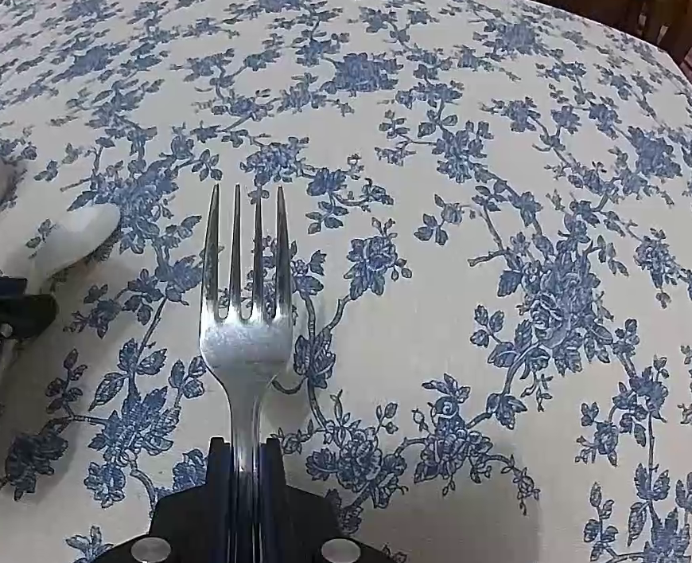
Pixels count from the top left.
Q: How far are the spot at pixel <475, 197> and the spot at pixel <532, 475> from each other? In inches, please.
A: Best guess: 5.8 in.
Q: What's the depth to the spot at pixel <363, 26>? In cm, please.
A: 38.8 cm from the camera.
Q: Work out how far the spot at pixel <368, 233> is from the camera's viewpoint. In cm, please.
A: 23.8 cm from the camera.
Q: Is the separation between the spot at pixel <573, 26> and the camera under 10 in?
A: No
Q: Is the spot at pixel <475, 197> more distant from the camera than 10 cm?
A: Yes
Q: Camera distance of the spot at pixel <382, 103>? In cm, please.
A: The spot at pixel <382, 103> sits about 31.0 cm away.
